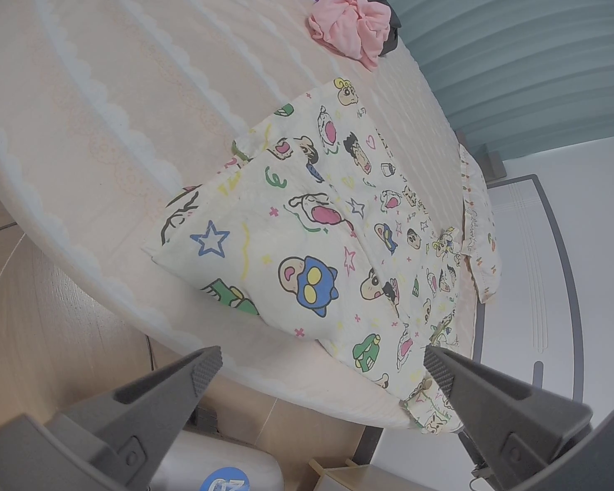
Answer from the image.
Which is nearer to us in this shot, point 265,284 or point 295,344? point 265,284
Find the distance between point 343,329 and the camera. 7.4 in
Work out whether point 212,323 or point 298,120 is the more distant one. point 298,120
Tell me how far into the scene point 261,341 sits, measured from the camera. 6.3 in
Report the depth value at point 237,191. 5.3 in
